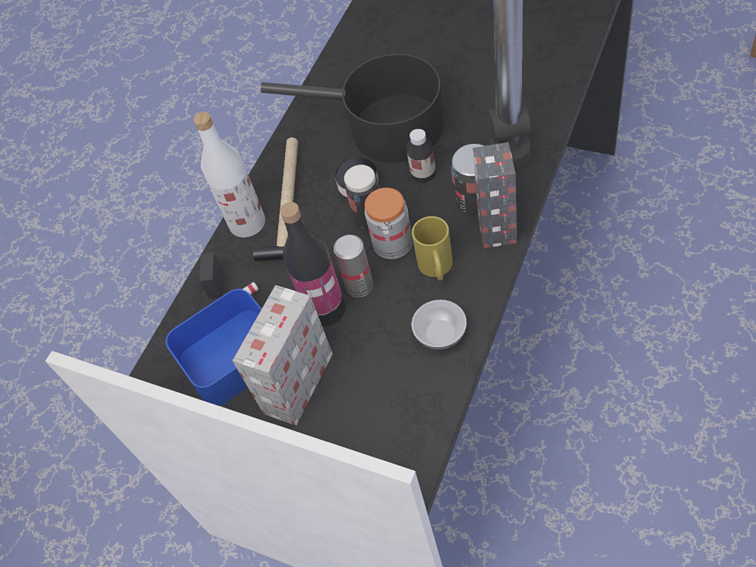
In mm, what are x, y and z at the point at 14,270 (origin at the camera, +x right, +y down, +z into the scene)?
(-1112, -40, 2693)

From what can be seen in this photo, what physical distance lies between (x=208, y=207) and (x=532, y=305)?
3.438 ft

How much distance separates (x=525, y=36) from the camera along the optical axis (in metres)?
1.970

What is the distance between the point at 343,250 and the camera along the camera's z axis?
1545mm

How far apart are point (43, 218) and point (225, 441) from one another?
66.47 inches

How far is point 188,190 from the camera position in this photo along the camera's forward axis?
2772 millimetres

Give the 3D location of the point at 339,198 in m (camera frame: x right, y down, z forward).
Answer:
(-0.077, -0.173, 1.787)

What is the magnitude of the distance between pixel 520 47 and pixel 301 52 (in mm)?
1665

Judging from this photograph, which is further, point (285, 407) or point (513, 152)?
point (513, 152)

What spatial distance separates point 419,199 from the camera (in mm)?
1756

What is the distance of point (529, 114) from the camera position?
1.840m

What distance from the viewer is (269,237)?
1758 millimetres

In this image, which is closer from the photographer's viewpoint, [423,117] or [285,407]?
[285,407]

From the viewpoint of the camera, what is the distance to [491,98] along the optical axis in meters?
1.880

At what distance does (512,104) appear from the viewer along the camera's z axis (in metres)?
1.630

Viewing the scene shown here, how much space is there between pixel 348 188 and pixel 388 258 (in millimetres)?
153

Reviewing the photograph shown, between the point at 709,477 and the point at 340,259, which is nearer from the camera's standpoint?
the point at 340,259
